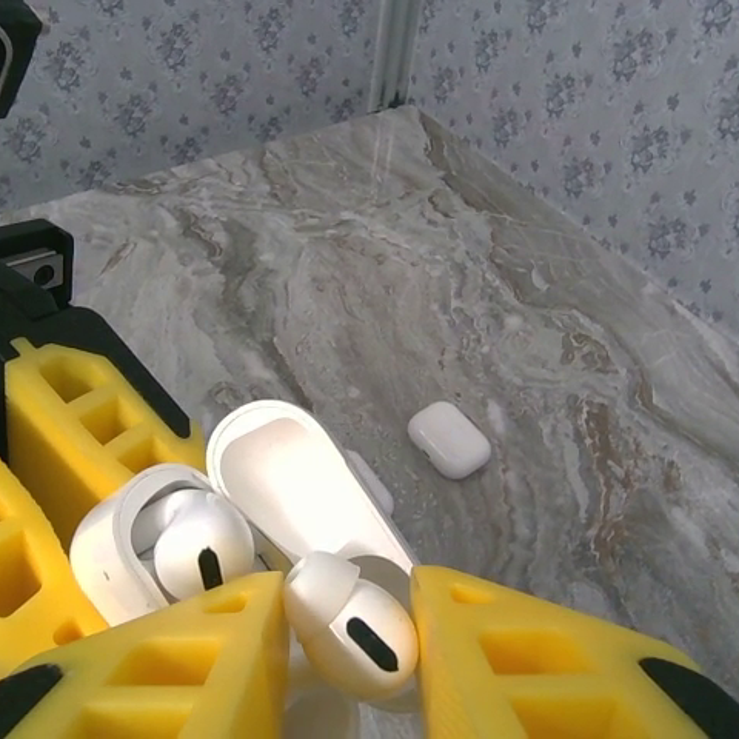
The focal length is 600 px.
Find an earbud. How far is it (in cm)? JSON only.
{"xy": [356, 631], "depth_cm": 8.4}
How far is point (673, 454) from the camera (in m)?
0.47
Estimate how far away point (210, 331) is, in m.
0.51
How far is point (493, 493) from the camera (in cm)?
43.3
